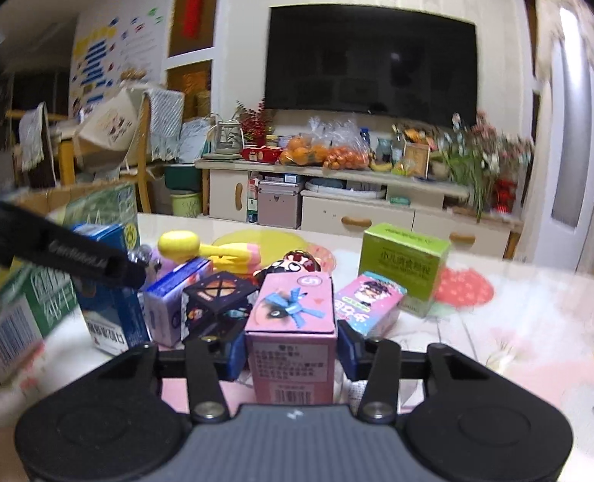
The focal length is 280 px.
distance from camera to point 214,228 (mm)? Around 462 millimeters.
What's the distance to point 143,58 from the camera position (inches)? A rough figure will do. Roughly 61 inches from the viewpoint.
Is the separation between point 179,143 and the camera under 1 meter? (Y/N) N
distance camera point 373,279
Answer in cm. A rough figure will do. Approximately 24 centimeters.
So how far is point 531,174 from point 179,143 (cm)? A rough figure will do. Somewhere around 193 centimeters.
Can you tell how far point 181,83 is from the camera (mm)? About 1553 millimeters.
